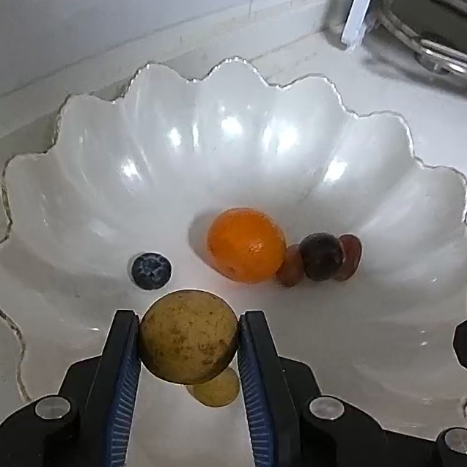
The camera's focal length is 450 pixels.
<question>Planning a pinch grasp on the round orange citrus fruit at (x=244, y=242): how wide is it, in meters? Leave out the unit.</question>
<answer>0.045</answer>
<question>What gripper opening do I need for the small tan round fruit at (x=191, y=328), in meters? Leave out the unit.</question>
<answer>0.024</answer>
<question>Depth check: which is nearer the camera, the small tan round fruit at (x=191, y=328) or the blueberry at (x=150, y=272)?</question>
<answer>small tan round fruit</answer>
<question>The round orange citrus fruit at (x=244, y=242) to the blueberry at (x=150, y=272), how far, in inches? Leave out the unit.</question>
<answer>2.2</answer>
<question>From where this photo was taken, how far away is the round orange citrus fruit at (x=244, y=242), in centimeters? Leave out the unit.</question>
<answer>24.2</answer>
